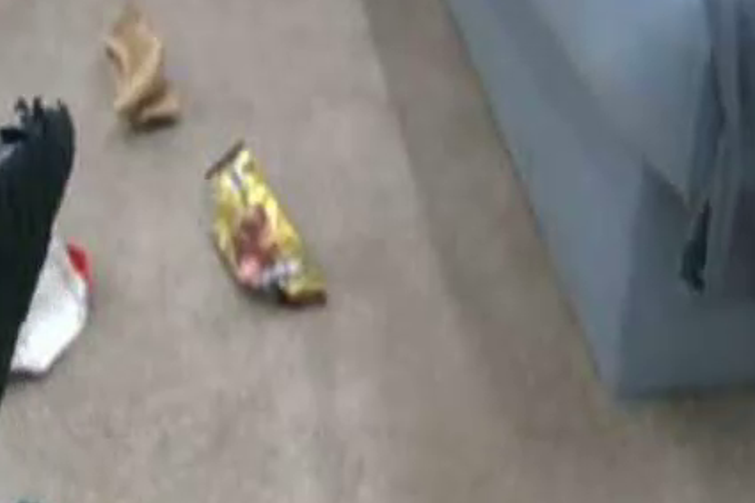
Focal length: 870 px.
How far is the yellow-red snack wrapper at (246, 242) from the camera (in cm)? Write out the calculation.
Physical size ≈ 7.2 cm
Edge pixels: (221, 257), (287, 219)
Size in pixels = √((287 - 221)² + (257 - 219)²) = 76 px
Depth = focal length × physical size / size in pixels = 870 × 7.2 / 76 = 82.4 cm
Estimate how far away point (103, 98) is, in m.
1.08
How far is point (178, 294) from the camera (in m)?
0.83
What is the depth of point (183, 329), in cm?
79.1
